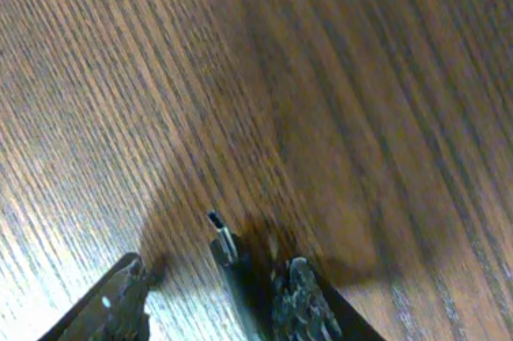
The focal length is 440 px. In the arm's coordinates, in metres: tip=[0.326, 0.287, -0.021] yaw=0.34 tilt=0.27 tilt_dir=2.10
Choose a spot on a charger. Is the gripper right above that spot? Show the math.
Charger: at (219, 232)
Going straight down, the gripper lands at: (216, 277)
Gap right in the picture ≈ 0.000 m
Gap up in the picture ≈ 0.013 m
Picture right, in the arm's axes = (cos(yaw), sin(yaw)) = (cos(0.34), sin(0.34)) = (0.943, 0.333)
Picture up, in the arm's axes = (-sin(yaw), cos(yaw)) = (-0.333, 0.943)
Move = gap right × picture right + gap up × picture up = 0.000 × (0.943, 0.333) + 0.013 × (-0.333, 0.943) = (-0.004, 0.012) m
Target = tip + move = (0.326, 0.287) + (-0.004, 0.012) = (0.322, 0.299) m
Length of the move = √((-0.004)² + 0.012²) = 0.013 m
Lined up (within 0.02 m)? 0.013 < 0.02, so yes
